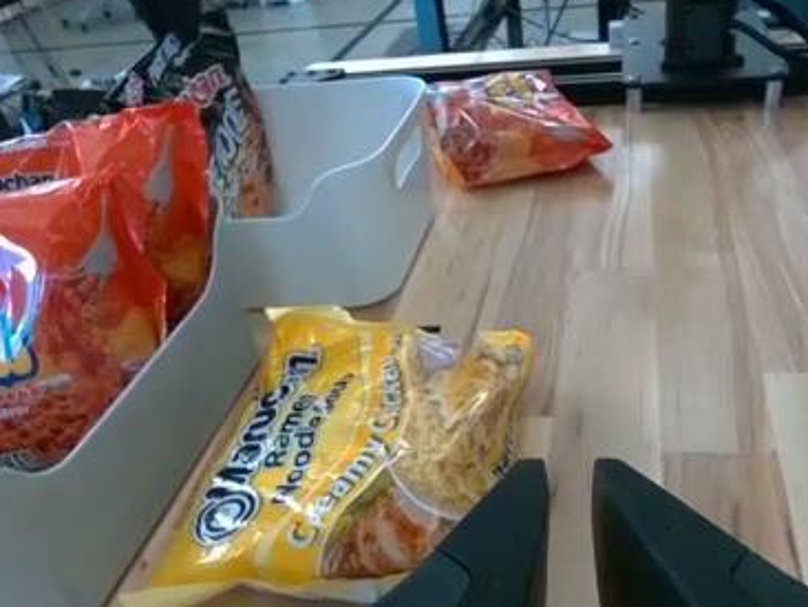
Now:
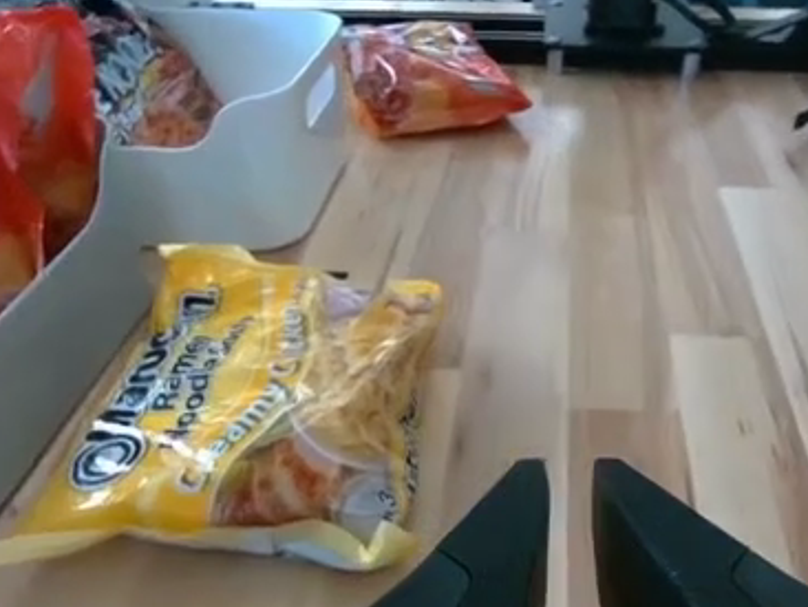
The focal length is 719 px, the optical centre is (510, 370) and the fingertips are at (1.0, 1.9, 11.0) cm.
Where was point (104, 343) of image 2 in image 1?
[219, 404]
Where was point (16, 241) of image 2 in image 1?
[143, 314]
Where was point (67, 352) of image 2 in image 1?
[188, 413]
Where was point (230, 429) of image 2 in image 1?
[335, 484]
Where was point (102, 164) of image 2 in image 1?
[215, 237]
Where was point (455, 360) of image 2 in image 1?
[547, 408]
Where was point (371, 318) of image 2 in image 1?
[464, 372]
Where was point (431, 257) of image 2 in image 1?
[519, 304]
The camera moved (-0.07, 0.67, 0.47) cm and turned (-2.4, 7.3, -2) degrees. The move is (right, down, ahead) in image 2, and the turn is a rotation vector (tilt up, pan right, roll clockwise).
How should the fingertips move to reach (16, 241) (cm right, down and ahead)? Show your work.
Match in image 1: (143, 314)
Lens distortion: small
Without the rotation = (143, 314) rotated by (2.4, -7.3, 2) degrees = (20, 262)
Disparity in y = 262 - 241 = 21 px
Pixels from centre = 262 - 370 = -108 px
Depth = (focal length * move down - pixels from centre * move ahead) / disparity = (719 * 0.67 - (-108) * 0.47) / 21 = (481.73 - (-50.76)) / 21 = 532.49 / 21 = 25.4 cm
Right of the camera: about -17.7 cm
Down from the camera: about -4.6 cm
From the fingertips = (right, down, depth) - fingertips = (-17.7, -4.6, 25.4) - (1.0, 1.9, 11.0) = (-18.7, -6.5, 14.4) cm
Would the fingertips close on that exact spot? no
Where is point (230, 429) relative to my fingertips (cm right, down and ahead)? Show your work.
Match in image 1: (335, 484)
Lens distortion: small
Without the rotation = (335, 484) rotated by (2.4, -7.3, 2) degrees = (232, 449)
Disparity in y = 449 - 429 = 20 px
Pixels from centre = 449 - 370 = 79 px
Depth = (focal length * move down - pixels from centre * move ahead) / disparity = (719 * 0.67 - 79 * 0.47) / 20 = (481.73 - 37.13) / 20 = 444.6 / 20 = 22.2 cm
Right of the camera = (x - centre x) * depth / focal length = (230 - 510) * 22.2 / 719 = -8.6 cm
Down from the camera = (y - centre y) * depth / focal length = (429 - 370) * 22.2 / 719 = 1.8 cm
From the fingertips = (right, down, depth) - fingertips = (-8.6, 1.8, 22.2) - (1.0, 1.9, 11.0) = (-9.6, -0.1, 11.2) cm
Would the fingertips close on that exact spot? no
